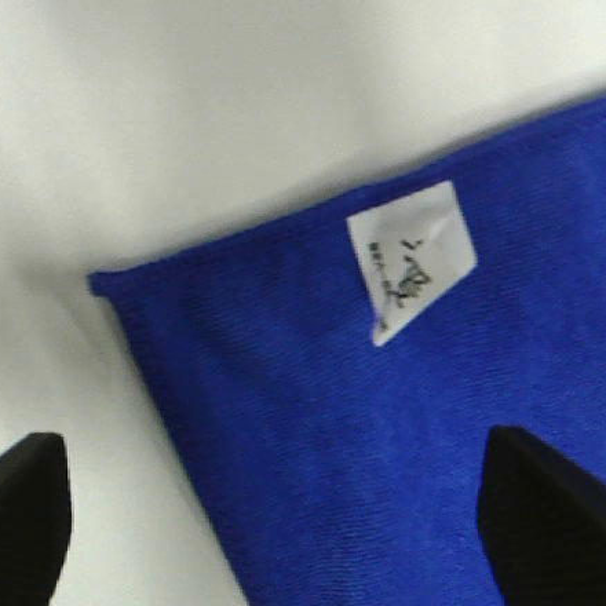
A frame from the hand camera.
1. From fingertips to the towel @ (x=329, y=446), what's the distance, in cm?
5.6
